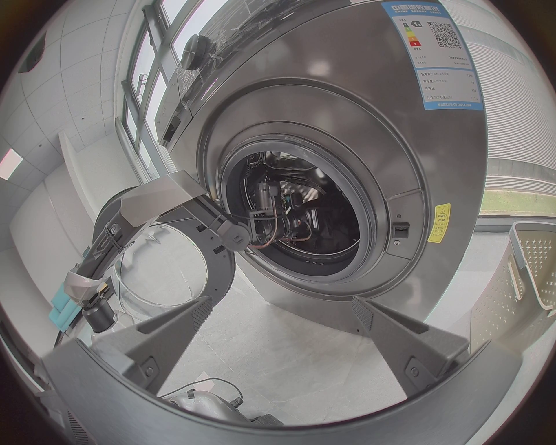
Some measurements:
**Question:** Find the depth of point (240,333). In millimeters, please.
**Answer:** Roughly 565 millimeters.

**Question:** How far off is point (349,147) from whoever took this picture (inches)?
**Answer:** Roughly 5.5 inches.

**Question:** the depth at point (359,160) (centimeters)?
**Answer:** Roughly 14.2 centimeters.

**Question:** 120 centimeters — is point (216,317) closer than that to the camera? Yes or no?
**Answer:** Yes.

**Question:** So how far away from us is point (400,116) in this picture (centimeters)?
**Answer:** Roughly 9.1 centimeters.

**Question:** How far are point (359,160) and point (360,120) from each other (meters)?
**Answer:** Roughly 0.042 meters.

